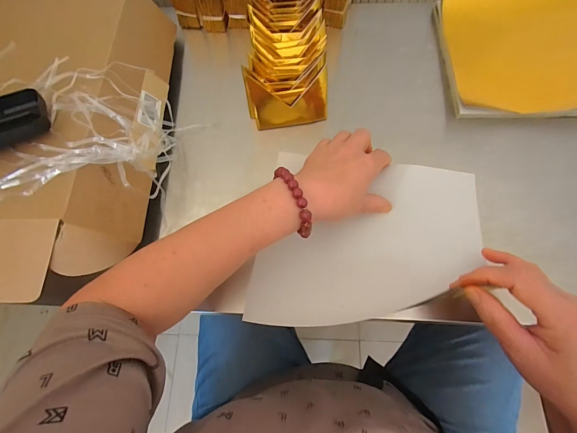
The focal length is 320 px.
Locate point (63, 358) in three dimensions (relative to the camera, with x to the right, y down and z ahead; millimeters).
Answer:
(-152, 96, 215)

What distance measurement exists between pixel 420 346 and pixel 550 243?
242mm

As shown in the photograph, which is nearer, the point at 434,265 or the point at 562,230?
the point at 434,265

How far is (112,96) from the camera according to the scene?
360 mm

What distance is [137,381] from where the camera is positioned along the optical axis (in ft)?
0.74

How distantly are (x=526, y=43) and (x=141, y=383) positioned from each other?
62.9 cm

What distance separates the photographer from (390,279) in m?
0.34

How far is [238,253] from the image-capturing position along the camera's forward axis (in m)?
0.29

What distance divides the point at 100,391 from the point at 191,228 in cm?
14.0

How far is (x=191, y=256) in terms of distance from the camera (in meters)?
0.28

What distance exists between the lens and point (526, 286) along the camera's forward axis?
0.25 m

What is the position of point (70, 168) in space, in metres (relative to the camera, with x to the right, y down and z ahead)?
(-0.214, -0.047, 0.308)

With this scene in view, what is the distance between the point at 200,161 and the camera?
43.0cm

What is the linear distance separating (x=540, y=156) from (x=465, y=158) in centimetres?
9.1

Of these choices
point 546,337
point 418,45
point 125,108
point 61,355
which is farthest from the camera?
point 418,45

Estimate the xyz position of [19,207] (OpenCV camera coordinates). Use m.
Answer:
(-0.260, -0.008, 0.303)

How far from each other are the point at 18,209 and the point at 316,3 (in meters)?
0.43

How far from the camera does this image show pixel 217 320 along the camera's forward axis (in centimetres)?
49.4

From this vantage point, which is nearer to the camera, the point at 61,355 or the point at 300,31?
the point at 61,355

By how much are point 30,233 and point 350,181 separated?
1.037 feet

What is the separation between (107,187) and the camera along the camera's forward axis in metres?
0.34

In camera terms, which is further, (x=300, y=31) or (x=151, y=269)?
(x=300, y=31)

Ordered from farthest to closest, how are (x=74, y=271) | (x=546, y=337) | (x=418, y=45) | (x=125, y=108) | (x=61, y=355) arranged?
1. (x=418, y=45)
2. (x=125, y=108)
3. (x=74, y=271)
4. (x=546, y=337)
5. (x=61, y=355)
